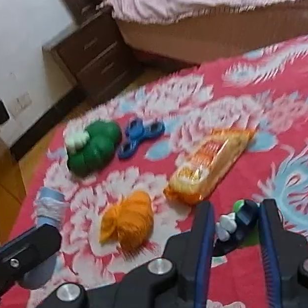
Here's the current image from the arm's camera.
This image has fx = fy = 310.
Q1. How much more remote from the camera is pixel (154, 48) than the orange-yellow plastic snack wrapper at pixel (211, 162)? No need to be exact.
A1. 4ft

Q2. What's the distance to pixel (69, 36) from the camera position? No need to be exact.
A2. 5ft

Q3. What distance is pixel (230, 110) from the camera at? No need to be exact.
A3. 1ft

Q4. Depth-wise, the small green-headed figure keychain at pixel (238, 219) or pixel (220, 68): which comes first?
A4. the small green-headed figure keychain at pixel (238, 219)

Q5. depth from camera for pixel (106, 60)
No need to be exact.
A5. 6ft

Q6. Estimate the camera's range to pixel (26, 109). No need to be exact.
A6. 7ft

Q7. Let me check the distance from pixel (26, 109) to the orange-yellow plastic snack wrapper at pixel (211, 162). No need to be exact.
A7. 7ft

